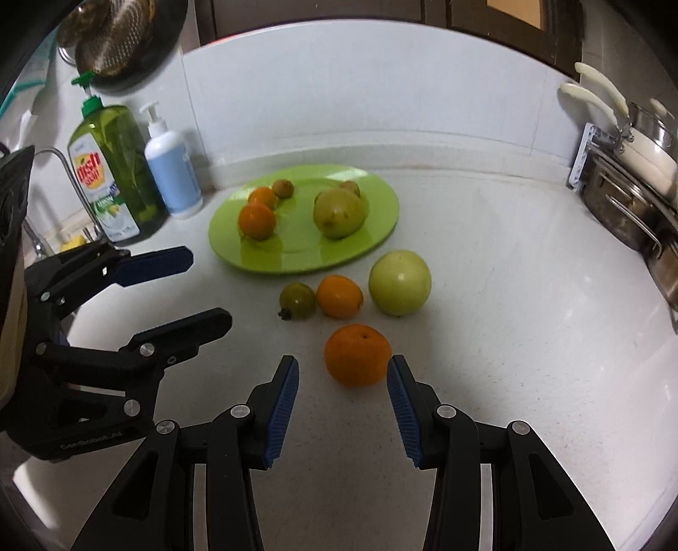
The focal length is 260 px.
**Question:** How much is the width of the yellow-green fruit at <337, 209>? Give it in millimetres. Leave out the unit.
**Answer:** 50

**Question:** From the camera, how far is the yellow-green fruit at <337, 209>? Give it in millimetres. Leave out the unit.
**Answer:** 230

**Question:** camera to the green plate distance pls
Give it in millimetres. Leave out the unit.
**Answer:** 258

